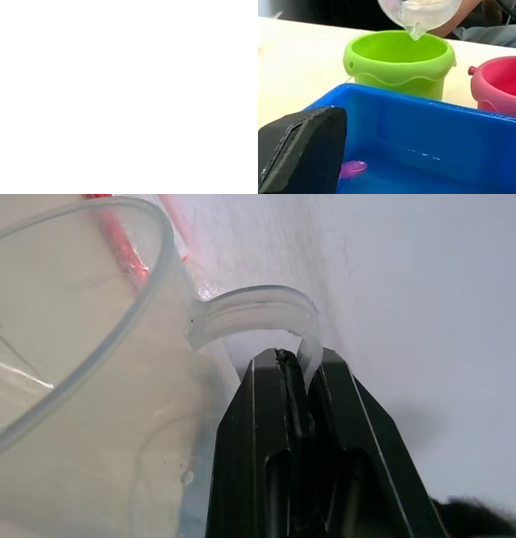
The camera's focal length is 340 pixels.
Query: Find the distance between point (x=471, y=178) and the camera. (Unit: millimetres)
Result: 268 mm
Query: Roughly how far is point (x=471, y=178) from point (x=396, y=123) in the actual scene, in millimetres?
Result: 80 mm
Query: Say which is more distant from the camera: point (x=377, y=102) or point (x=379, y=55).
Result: point (x=379, y=55)
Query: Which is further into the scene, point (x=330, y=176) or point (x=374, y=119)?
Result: point (x=374, y=119)
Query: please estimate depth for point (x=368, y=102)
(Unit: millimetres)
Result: 298 mm
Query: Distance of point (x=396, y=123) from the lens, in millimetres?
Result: 291 mm
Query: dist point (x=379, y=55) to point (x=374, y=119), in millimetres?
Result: 118 mm
